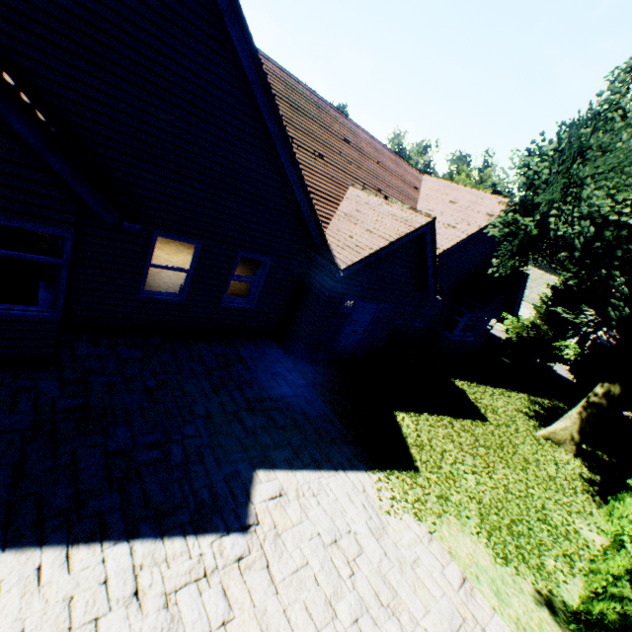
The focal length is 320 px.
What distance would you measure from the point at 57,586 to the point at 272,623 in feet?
7.89

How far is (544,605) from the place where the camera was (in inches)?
221

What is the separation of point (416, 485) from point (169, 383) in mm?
5774

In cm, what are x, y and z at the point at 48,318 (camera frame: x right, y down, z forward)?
(-459, 4, 543)

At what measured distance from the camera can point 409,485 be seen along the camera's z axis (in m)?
6.89

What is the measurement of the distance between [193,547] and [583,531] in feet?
31.3

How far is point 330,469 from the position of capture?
635cm

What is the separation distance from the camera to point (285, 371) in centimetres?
886

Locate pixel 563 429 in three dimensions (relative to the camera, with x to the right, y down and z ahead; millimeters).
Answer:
(9357, 4277, 11953)

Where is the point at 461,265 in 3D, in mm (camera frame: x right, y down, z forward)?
(6964, -2432, 15109)

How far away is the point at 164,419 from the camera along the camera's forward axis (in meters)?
5.77

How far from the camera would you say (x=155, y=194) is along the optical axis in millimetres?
6367

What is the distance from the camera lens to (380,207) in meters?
9.95

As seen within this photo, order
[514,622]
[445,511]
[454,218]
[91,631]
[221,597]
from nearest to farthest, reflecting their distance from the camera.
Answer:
[91,631], [221,597], [514,622], [445,511], [454,218]

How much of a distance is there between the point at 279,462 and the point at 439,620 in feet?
10.9

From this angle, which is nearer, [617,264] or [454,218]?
[617,264]

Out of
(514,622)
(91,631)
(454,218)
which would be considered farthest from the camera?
(454,218)

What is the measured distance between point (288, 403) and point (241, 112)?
21.2 ft

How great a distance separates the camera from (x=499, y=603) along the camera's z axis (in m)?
5.28

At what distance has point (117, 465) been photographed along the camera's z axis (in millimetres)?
4688

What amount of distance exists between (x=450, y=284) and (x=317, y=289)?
29.5 ft

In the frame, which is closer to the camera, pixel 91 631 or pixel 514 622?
pixel 91 631
